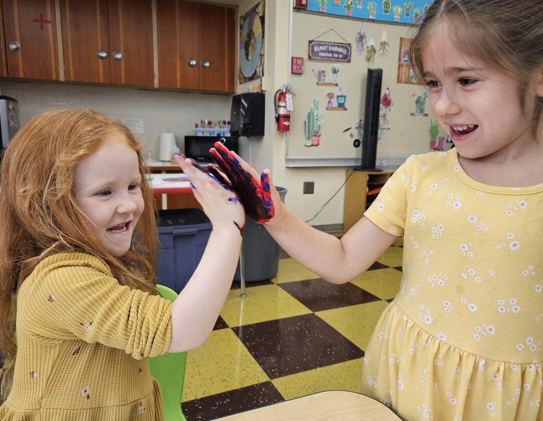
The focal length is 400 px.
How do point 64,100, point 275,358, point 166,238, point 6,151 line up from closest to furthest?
point 6,151
point 275,358
point 166,238
point 64,100

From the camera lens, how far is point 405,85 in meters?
3.94

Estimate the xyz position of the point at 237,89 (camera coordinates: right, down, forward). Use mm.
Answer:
(-357, -1288, 4305)

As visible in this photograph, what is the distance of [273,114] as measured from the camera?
3.54m

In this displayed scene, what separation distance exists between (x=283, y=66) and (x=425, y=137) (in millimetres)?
1717

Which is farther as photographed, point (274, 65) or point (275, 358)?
point (274, 65)

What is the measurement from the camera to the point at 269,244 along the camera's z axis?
2.74m

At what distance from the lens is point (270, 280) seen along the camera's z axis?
2.82 metres

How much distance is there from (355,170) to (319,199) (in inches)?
17.3

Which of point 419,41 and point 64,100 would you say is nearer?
point 419,41

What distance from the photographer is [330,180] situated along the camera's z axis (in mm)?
3906

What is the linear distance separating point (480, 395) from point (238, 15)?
4.20 metres

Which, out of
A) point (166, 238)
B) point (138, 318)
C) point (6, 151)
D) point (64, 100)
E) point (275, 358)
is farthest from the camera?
point (64, 100)

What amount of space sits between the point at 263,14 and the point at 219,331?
275 centimetres

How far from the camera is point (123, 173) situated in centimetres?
68

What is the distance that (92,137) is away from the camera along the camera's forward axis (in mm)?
660

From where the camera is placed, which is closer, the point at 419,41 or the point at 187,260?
the point at 419,41

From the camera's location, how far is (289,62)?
346 cm

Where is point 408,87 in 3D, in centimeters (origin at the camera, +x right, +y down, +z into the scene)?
(134, -120, 396)

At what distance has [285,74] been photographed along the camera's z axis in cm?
349

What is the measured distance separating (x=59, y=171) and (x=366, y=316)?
199 cm

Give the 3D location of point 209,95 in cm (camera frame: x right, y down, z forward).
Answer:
(-70, -130, 455)

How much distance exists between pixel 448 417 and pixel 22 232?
0.80 m
